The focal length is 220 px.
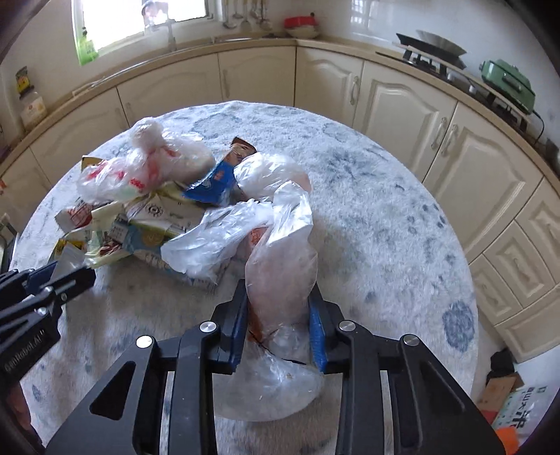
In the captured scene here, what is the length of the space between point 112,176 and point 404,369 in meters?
0.184

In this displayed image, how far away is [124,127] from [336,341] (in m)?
0.885

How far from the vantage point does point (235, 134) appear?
0.232 m

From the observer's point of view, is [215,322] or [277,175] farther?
[277,175]

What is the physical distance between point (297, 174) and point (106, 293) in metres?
0.156

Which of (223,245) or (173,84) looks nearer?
(223,245)

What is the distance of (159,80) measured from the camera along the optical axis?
561 mm

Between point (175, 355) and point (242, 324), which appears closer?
point (175, 355)

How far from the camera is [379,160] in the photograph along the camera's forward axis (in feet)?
0.669

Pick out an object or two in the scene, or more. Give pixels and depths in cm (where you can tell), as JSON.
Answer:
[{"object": "clear plastic bag", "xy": [284, 266]}, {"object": "blue wrapper", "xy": [214, 182], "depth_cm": 12.8}]

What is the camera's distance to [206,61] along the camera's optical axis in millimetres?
616

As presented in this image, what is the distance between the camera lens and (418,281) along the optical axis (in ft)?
0.399

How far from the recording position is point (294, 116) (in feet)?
0.862

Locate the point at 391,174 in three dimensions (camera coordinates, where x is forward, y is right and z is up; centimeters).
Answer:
(18.9, 11.6, 5.5)

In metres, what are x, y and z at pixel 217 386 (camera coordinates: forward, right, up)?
(0.088, -0.030, -0.082)

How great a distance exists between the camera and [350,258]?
0.441ft

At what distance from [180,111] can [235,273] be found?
12.13 inches

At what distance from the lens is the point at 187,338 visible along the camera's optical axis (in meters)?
0.067
